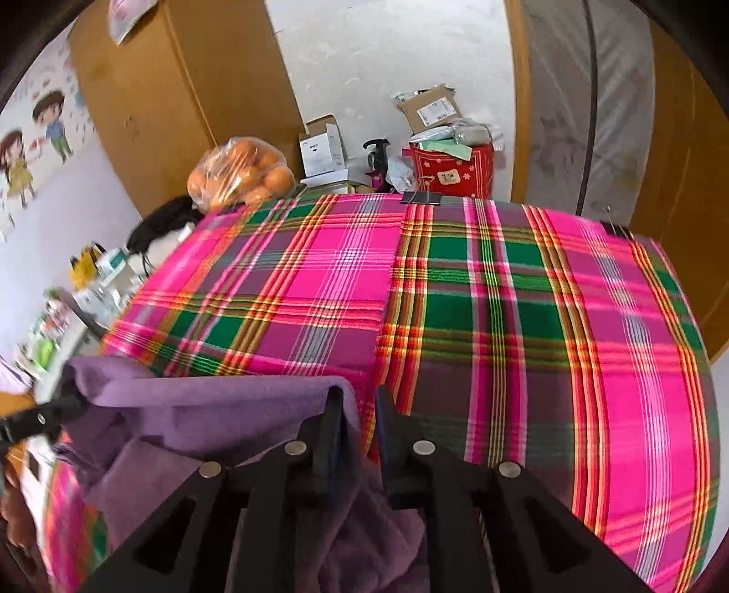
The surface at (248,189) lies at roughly 60 centimetres from the camera.
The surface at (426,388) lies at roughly 18 centimetres from the camera.
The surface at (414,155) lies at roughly 87 centimetres from the camera.
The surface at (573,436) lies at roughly 13 centimetres from the camera.
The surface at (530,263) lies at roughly 22 centimetres from the camera.
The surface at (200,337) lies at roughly 25 centimetres from the camera.
